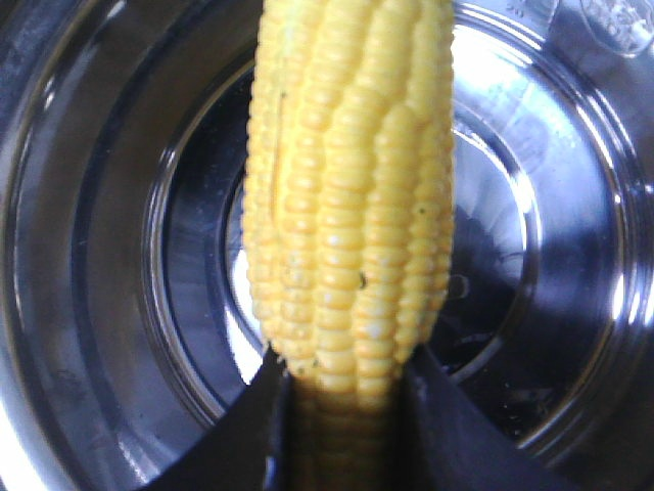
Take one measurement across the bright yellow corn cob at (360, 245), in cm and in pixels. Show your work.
Real size: about 4.1 cm
Edge pixels: (245, 245), (450, 245)
Size in pixels = 450 - 245 = 205 px
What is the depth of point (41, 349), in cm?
16.1
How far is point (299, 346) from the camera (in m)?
0.088
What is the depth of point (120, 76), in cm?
18.0
